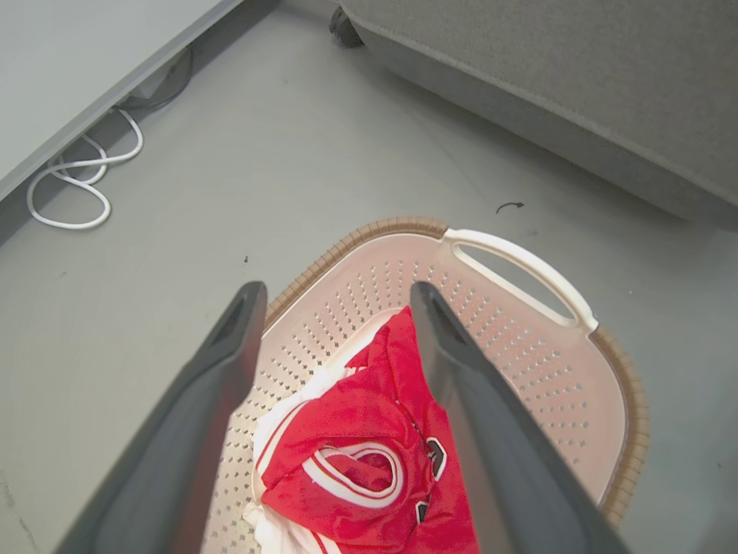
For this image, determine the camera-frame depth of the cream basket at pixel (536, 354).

0.297 m

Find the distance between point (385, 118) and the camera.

0.528 m

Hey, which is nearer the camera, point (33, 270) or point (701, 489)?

Point (701, 489)

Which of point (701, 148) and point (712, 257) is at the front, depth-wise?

Point (701, 148)

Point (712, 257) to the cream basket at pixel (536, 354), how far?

0.288 m

